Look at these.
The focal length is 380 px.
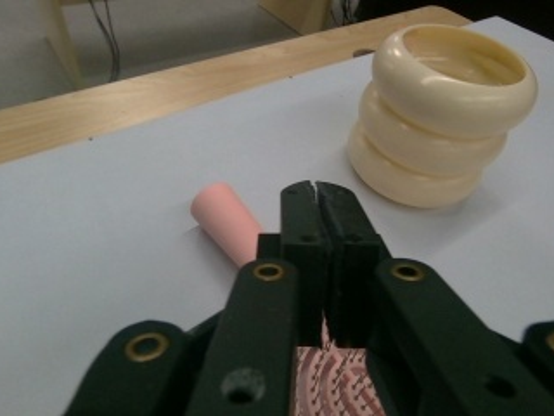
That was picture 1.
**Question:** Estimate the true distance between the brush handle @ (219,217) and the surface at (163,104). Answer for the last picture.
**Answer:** 0.185 m.

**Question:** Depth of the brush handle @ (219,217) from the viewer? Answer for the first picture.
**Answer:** 0.220 m.

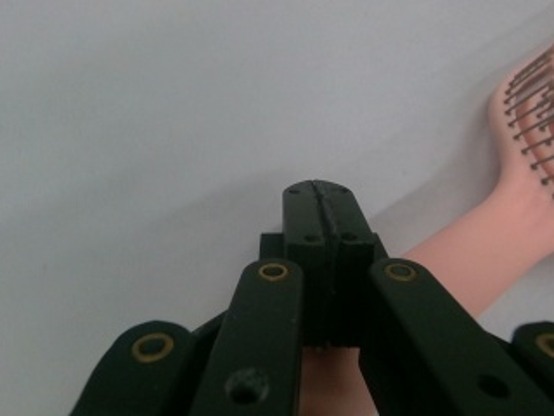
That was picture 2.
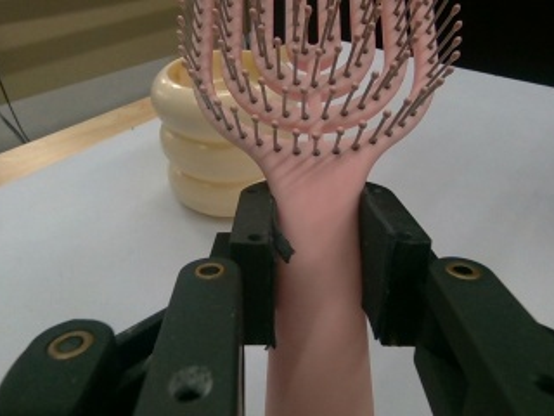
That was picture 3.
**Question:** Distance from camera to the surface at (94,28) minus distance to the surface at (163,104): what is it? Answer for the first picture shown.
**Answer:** 1.450 m.

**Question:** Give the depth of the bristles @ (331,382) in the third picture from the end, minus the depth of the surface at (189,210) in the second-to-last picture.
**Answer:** 0.030 m.

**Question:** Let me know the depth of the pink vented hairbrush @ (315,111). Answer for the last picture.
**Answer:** 0.094 m.

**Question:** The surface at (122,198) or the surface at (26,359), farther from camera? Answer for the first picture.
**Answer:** The surface at (122,198).

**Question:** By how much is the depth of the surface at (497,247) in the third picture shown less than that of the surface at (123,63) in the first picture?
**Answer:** 1.328 m.

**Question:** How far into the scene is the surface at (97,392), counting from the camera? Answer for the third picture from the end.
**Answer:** 0.050 m.

